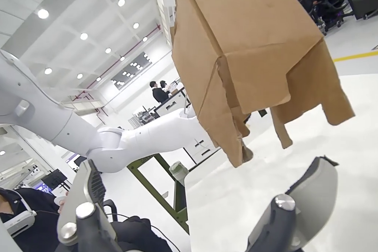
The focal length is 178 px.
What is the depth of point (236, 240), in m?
0.312
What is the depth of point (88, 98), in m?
6.282
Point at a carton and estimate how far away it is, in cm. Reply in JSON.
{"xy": [243, 41], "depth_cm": 10.2}
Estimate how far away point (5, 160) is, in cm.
481.9
